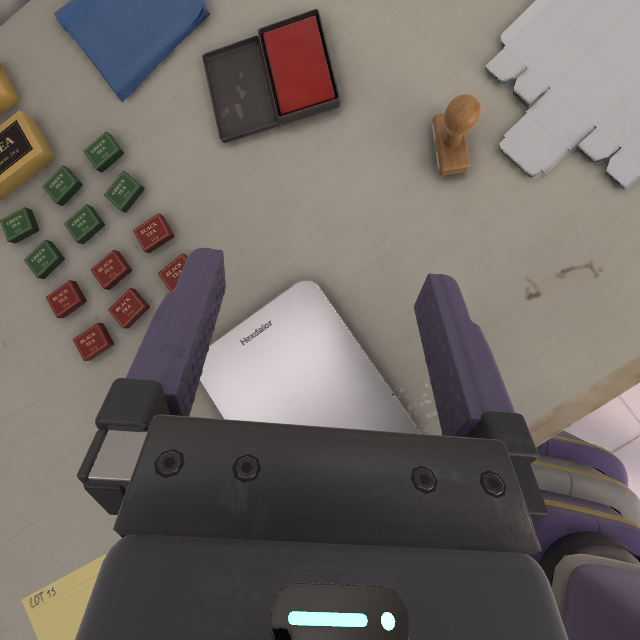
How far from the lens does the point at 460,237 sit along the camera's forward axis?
1.287 feet

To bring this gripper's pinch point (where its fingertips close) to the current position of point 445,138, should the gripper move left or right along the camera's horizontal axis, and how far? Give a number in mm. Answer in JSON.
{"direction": "right", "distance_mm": 126}

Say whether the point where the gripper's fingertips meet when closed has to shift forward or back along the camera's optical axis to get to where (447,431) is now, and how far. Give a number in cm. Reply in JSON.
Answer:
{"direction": "back", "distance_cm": 3.0}

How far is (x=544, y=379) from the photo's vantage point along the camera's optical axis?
0.374 m

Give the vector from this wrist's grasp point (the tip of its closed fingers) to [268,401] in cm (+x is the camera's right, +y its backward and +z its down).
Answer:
(-5.7, -26.6, 10.2)

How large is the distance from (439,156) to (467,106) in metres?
0.064

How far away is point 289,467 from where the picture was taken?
0.211ft

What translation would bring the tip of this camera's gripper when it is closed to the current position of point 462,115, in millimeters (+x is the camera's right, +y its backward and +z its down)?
(124, -196, -167)

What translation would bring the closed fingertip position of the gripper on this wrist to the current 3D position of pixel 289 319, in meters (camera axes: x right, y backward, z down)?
(-0.035, -0.267, 0.014)

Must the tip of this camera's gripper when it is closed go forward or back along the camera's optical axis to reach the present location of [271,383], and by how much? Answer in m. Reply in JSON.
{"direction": "forward", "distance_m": 0.266}

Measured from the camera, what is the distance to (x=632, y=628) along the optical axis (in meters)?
0.251

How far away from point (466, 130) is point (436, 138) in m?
0.053

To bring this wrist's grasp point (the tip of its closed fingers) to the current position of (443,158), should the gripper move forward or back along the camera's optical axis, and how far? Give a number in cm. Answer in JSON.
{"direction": "forward", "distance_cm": 25.2}

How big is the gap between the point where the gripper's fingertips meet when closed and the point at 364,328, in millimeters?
278

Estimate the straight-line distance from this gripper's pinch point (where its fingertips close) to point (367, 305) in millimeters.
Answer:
278

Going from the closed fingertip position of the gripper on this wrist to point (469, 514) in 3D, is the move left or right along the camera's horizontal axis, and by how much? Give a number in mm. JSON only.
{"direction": "right", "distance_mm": 24}

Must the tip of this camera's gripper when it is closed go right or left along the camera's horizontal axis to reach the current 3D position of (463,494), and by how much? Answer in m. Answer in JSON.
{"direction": "right", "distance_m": 0.024}

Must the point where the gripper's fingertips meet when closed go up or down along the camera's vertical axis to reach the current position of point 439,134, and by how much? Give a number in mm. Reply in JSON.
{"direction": "up", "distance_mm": 179}

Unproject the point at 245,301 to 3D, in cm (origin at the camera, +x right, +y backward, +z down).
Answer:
(-8.6, -42.3, -2.1)
